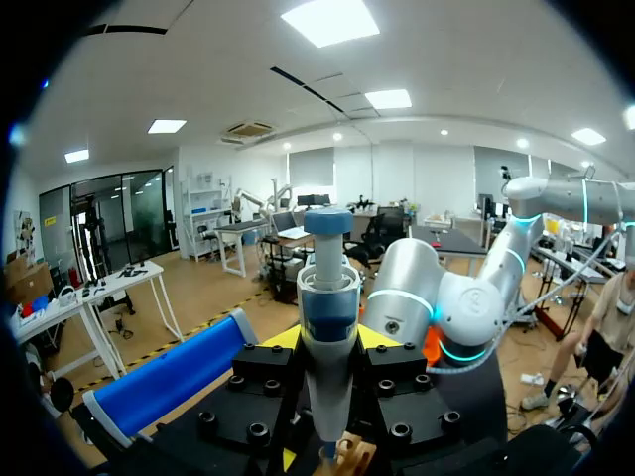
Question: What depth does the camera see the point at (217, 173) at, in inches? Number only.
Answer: 173.5

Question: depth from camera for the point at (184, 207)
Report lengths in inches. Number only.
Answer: 150.2

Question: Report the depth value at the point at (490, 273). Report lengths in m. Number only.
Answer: 0.313

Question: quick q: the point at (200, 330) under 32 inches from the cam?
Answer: Nope

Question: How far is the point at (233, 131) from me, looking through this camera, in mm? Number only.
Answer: 3360

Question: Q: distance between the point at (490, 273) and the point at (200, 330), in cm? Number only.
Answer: 224.4

